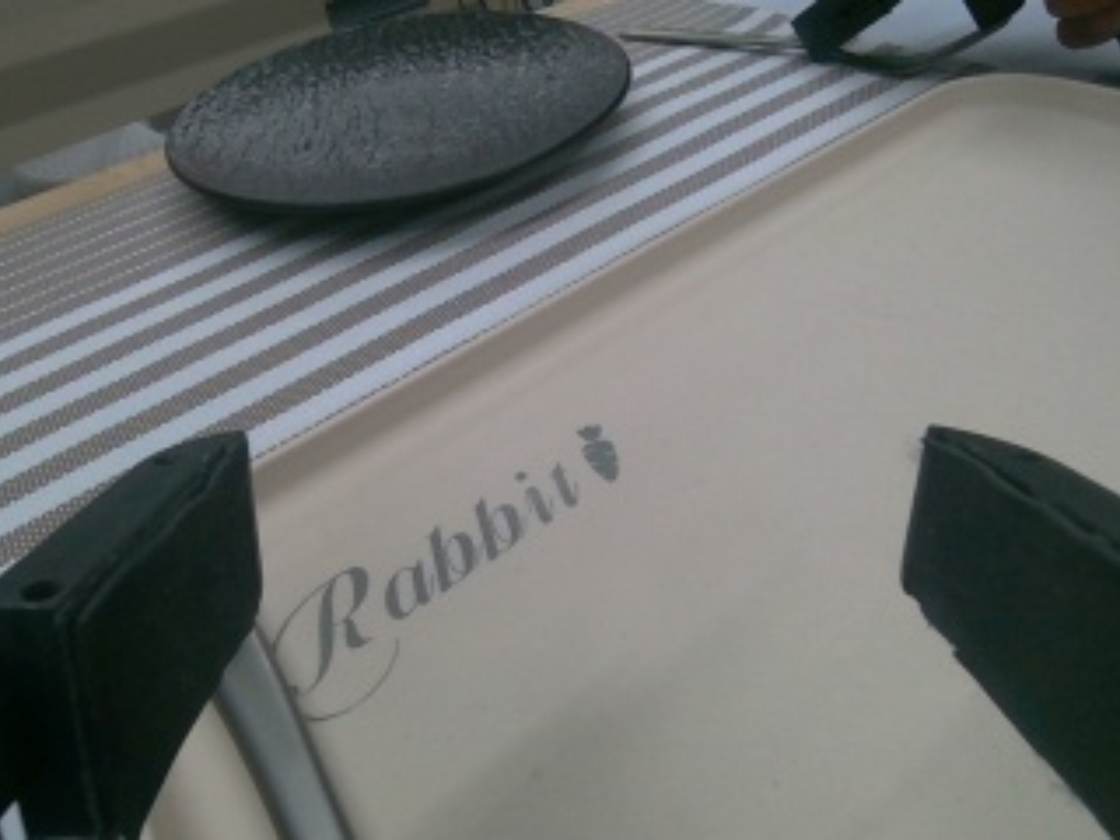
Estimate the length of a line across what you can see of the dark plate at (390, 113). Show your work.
Physical size ≈ 20.0 cm
Edge pixels: (165, 150), (628, 73)
Size in the image = √((628 - 165)² + (150 - 73)²) = 469 px
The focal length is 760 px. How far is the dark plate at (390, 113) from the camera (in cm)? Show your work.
Depth = focal length × physical size / size in the image = 760 × 20.0 / 469 = 32.4 cm
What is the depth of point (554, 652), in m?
0.158
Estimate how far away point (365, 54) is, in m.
0.395
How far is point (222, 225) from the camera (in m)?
0.317
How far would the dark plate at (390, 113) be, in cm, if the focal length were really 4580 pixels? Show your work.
Depth = focal length × physical size / size in the image = 4580 × 20.0 / 469 = 195.3 cm
